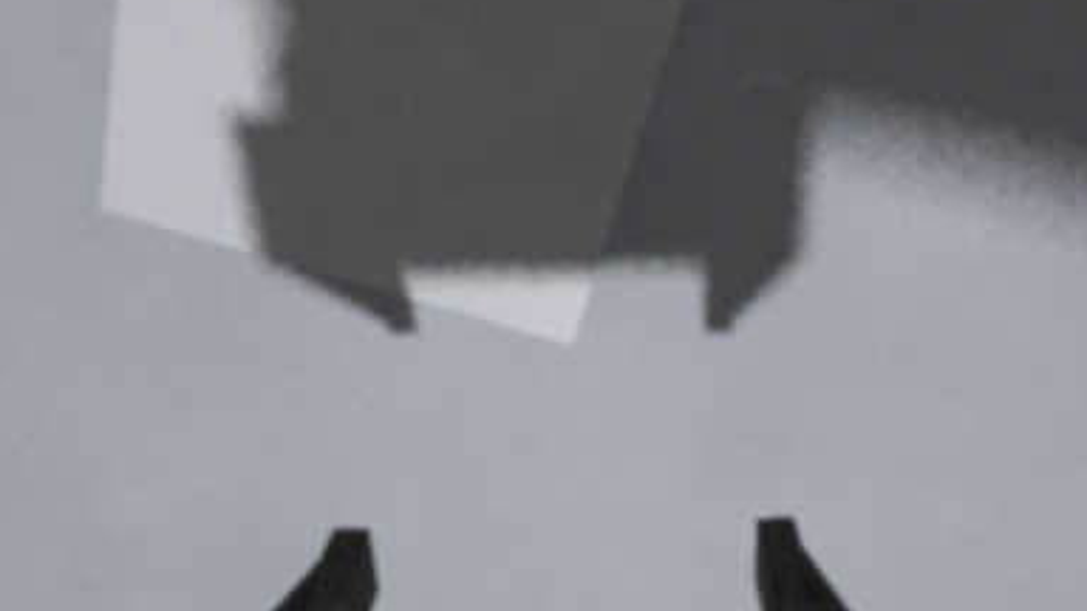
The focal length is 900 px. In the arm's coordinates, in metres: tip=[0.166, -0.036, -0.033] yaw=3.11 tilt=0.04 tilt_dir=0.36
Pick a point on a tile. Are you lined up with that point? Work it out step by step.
Tile: at (394, 18)
Spot straight below the gripper: (587, 372)
Offset right in the image: about -0.032 m
Offset up in the image: about 0.077 m
Image right, in the arm's axes = (cos(yaw), sin(yaw)) = (cos(3.11), sin(3.11)) = (-1.000, 0.032)
Image up, in the arm's axes = (-sin(yaw), cos(yaw)) = (-0.032, -1.000)
Move = offset right * image right + offset up * image up = -0.032 * (-1.000, 0.032) + 0.077 * (-0.032, -1.000) = (0.030, -0.078) m
Target = tip + move = (0.166, -0.036) + (0.030, -0.078) = (0.196, -0.114) m
Length of the move = sqrt(0.030^2 + (-0.078)^2) = 0.084 m
Lined up (within 0.02 m)? 0.084 >= 0.02, so no
